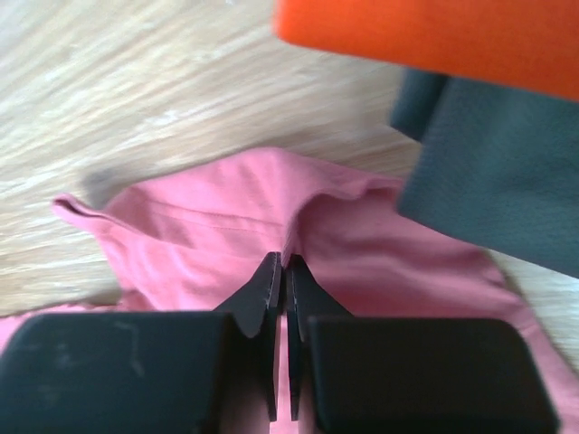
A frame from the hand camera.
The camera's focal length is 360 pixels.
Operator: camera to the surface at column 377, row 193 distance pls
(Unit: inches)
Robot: That's 5 in.
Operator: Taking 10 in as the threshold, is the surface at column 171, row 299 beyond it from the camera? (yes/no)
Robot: no
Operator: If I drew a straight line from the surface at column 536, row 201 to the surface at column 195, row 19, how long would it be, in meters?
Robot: It comes to 0.15 m.
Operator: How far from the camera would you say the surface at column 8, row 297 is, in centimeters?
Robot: 33 cm or so.
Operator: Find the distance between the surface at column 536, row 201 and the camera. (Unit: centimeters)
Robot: 7 cm or so.
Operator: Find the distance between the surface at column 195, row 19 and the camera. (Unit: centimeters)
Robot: Maybe 15 cm.
